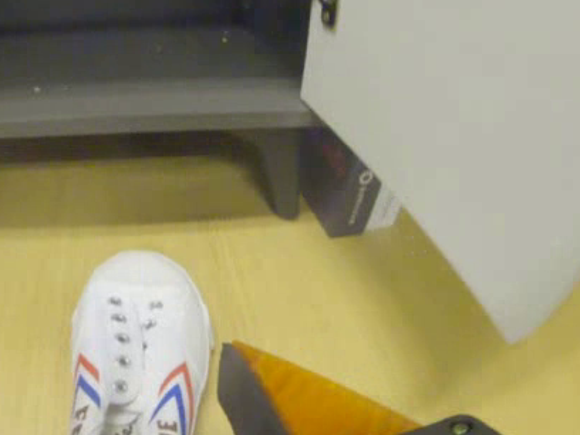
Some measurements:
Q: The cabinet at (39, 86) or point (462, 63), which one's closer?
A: point (462, 63)
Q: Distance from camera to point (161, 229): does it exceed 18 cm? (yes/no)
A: yes
